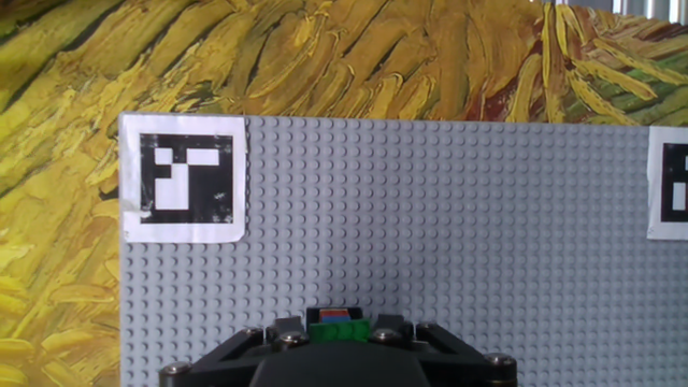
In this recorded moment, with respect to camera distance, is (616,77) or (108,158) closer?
(108,158)

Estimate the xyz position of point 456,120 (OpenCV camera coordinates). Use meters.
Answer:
(0.066, -0.041, 0.293)

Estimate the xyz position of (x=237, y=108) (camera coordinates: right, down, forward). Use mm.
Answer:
(-63, -46, 277)

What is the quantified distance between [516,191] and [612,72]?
9.7 centimetres

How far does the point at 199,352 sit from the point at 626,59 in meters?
0.31

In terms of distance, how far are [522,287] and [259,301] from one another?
15.9 centimetres

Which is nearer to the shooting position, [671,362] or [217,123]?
[217,123]

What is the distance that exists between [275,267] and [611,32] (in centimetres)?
25.1

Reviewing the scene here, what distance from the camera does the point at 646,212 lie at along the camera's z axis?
0.31m

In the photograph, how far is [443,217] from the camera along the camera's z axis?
11.48 inches

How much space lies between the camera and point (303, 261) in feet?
0.93

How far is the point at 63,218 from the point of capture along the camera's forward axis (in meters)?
0.27

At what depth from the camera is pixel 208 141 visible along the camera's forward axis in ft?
0.90

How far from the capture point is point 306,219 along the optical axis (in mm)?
283

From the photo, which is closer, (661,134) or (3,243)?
(3,243)

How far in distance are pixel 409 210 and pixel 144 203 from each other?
0.15m

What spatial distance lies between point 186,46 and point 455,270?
202 mm

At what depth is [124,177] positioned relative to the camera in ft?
0.88

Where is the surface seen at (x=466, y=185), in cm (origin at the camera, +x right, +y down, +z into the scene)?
(7.2, -0.2, 29.3)

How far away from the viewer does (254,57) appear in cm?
27.7

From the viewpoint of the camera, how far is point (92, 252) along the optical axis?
271 millimetres
